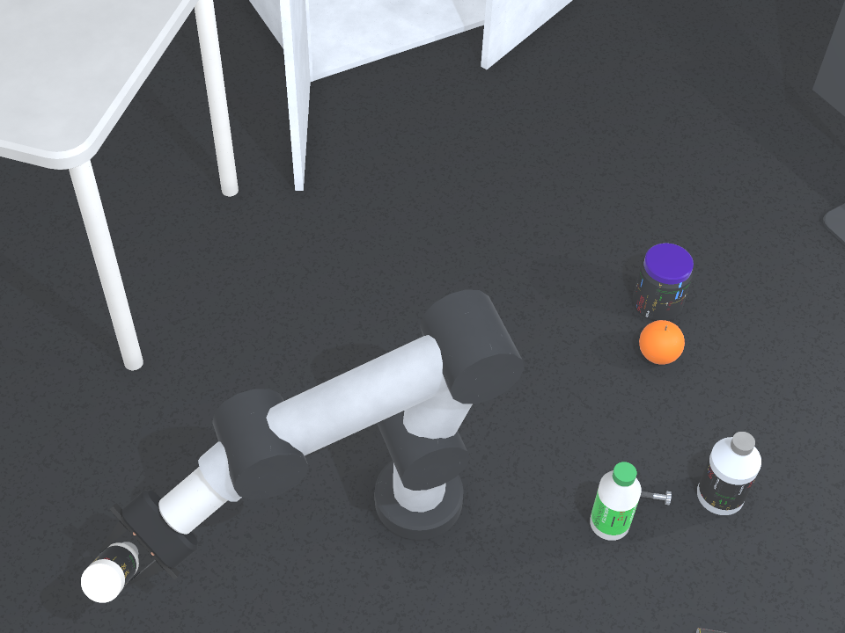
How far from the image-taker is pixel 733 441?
5.317 feet

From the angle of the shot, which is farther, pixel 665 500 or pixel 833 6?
pixel 833 6

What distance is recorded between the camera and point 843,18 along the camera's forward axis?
6.348 feet

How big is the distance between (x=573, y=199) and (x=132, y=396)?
806mm

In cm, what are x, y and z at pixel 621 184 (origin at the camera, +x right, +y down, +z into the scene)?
(34.4, -22.9, 210.7)

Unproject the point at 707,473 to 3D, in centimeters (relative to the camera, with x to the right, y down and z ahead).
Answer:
(39.2, 21.6, 167.9)

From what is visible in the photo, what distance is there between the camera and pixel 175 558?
1.525 meters

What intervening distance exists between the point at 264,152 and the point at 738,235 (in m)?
0.823

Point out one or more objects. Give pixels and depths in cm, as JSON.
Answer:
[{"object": "bolt", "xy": [658, 496], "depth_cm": 171.4}]

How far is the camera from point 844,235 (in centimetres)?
203.4

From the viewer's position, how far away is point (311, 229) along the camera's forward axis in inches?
79.67

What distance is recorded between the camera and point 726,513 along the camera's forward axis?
1710mm

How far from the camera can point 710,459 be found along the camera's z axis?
5.450 ft

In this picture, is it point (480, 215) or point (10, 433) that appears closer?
point (10, 433)

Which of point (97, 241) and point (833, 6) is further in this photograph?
point (833, 6)

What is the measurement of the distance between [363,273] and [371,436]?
310 mm

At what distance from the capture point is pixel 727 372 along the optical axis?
186.6cm

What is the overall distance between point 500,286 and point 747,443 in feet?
1.663
